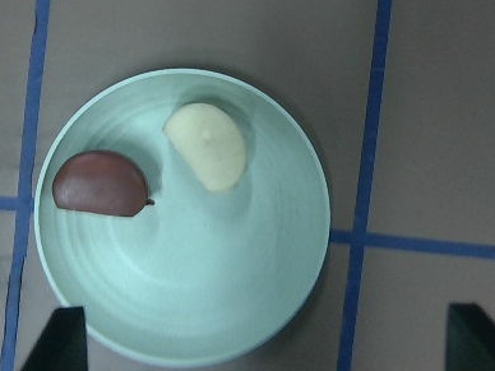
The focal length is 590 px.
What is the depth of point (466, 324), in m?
0.14
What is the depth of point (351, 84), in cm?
42.6
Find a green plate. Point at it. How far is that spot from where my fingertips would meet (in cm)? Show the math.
Where the fingertips would meet: pixel (262, 319), depth: about 16.0 cm
Green plate: pixel (189, 283), depth: about 42.4 cm
Ahead = object depth - fingertip depth = 42.4 - 16.0 = 26.4 cm
Right of the fingertips: about -3.3 cm
Down from the fingertips: about 7.0 cm
Total distance = sqrt(ahead^2 + right^2 + down^2) = sqrt(26.4^2 + (-3.3)^2 + 7.0^2) = 27.5 cm
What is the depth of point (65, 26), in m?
0.42
